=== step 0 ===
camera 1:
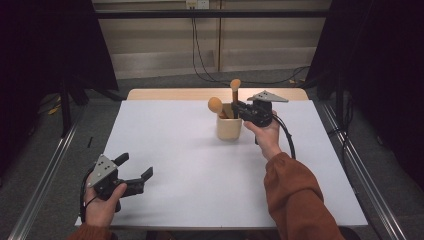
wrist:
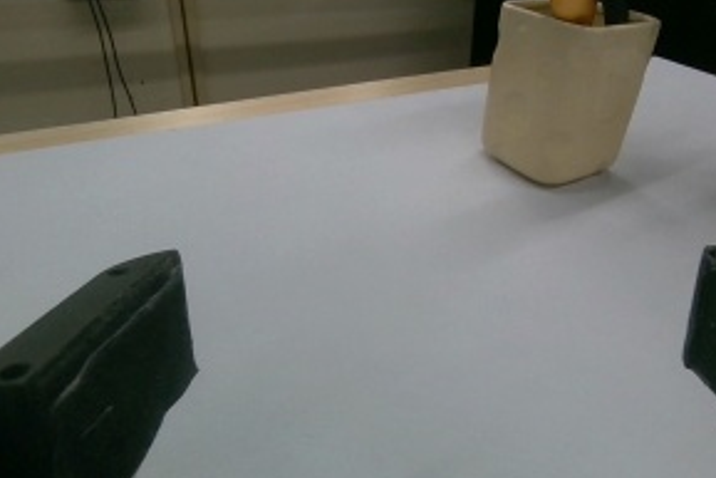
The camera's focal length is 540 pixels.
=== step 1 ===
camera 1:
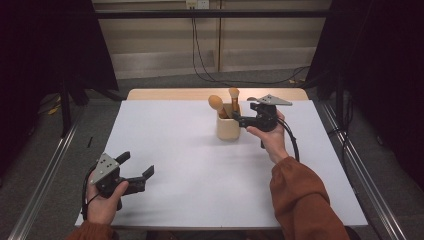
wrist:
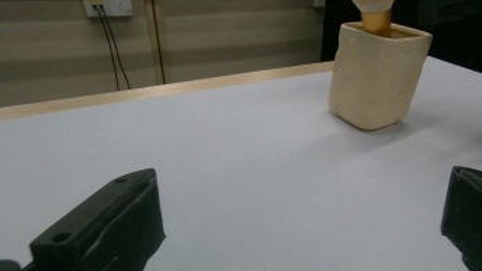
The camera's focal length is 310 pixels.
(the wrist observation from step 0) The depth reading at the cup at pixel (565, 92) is 330 mm.
